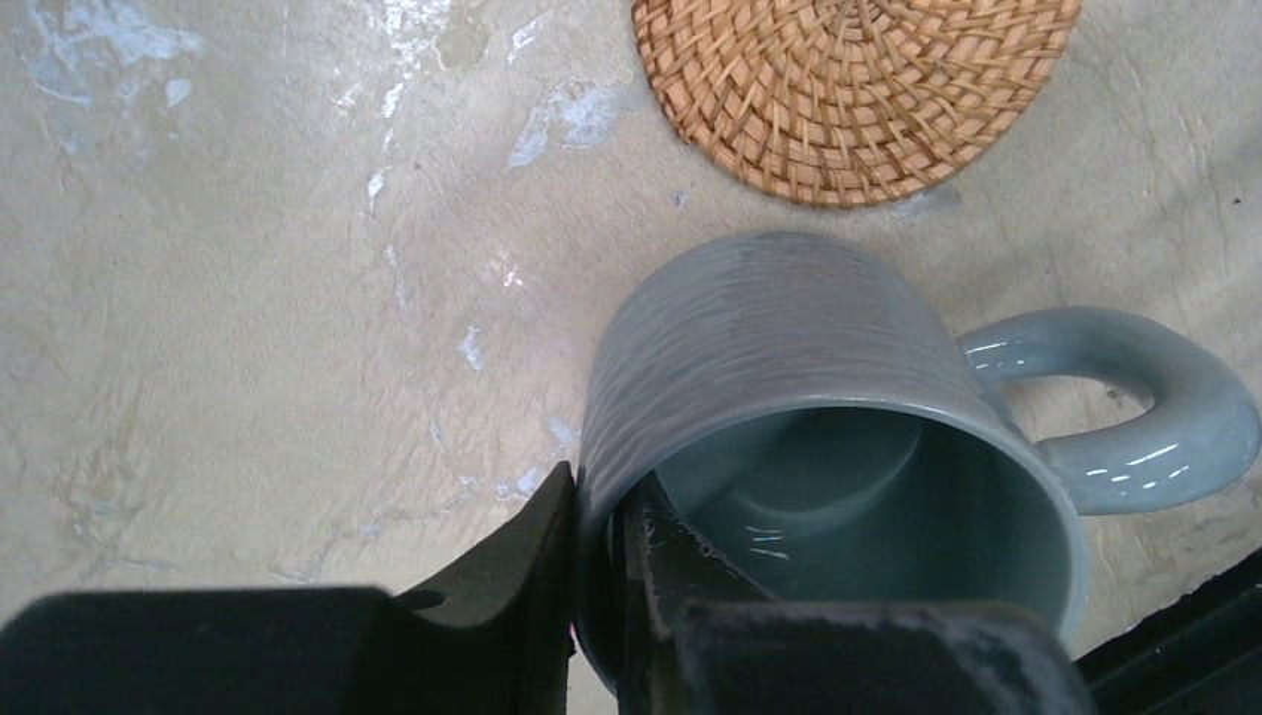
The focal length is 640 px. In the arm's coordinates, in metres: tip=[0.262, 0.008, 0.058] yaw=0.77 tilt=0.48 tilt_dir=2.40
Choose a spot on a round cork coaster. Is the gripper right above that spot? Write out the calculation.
Round cork coaster: pixel (843, 97)
Going straight down, the gripper lands at: (618, 391)
Gap right in the picture ≈ 0.056 m
Gap up in the picture ≈ 0.084 m
Picture right, in the arm's axes = (cos(yaw), sin(yaw)) = (cos(0.77), sin(0.77)) = (0.718, 0.696)
Picture up, in the arm's axes = (-sin(yaw), cos(yaw)) = (-0.696, 0.718)
Move = gap right × picture right + gap up × picture up = 0.056 × (0.718, 0.696) + 0.084 × (-0.696, 0.718) = (-0.018, 0.099) m
New position = tip + move = (0.262, 0.008) + (-0.018, 0.099) = (0.244, 0.107) m
Length of the move = √((-0.018)² + 0.099²) = 0.101 m
Lined up (within 0.02 m)? 0.101 ≥ 0.02, so no
